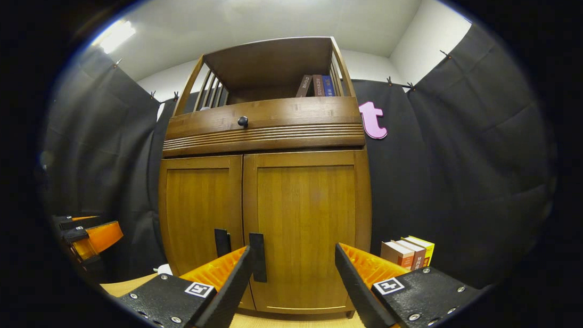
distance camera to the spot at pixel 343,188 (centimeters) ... 34.5
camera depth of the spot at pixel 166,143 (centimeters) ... 42.1
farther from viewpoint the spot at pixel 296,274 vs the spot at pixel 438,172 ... spot at pixel 438,172
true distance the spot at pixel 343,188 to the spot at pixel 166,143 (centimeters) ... 52.0
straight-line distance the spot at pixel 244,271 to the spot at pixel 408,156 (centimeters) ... 112.2
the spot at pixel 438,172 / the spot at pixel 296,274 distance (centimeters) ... 105.4
